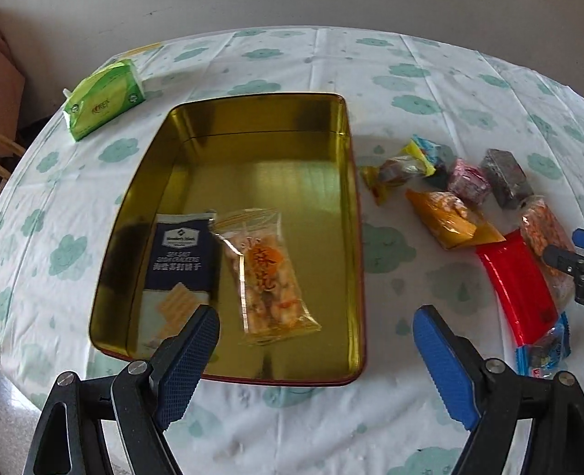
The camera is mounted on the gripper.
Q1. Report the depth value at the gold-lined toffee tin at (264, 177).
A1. The camera is 0.26 meters from the gold-lined toffee tin at (264, 177).

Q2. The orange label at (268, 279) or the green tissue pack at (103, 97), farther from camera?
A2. The green tissue pack is further away.

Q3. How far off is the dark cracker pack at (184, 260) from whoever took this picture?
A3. Depth: 0.20 meters.

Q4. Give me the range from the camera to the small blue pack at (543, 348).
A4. Depth: 0.14 meters.

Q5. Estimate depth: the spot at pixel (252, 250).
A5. It's roughly 0.19 meters from the lens.

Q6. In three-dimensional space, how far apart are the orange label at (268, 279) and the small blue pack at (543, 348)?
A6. I get 0.22 meters.

